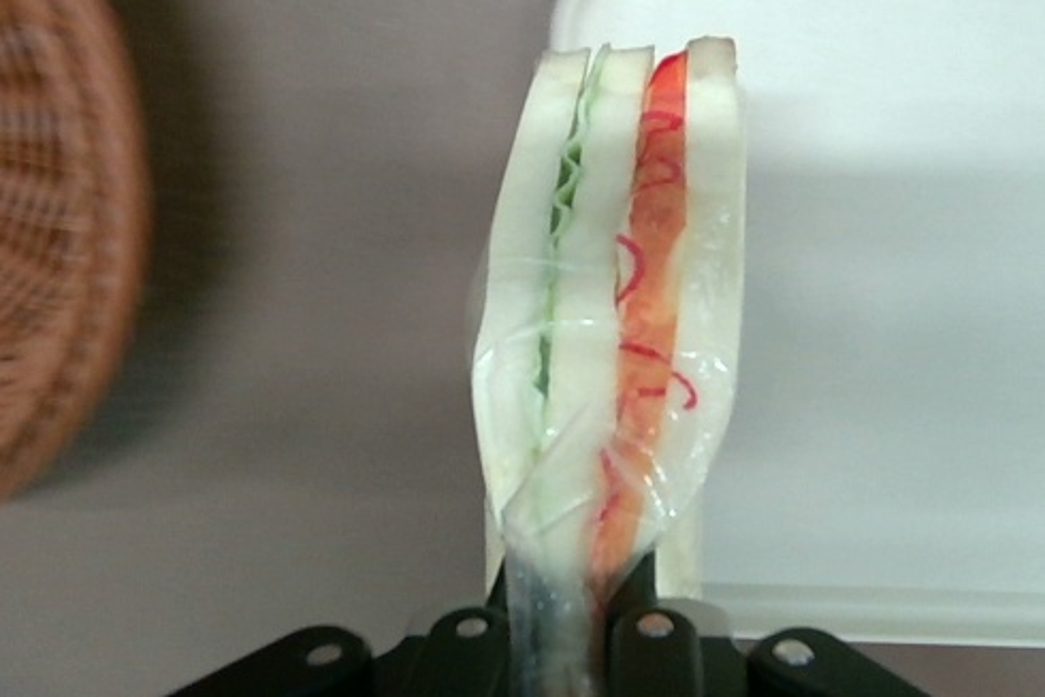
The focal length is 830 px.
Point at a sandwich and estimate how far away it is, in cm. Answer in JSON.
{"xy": [608, 329], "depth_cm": 15.2}
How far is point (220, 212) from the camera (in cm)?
29.2
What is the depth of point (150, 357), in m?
0.31
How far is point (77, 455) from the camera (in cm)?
32.2
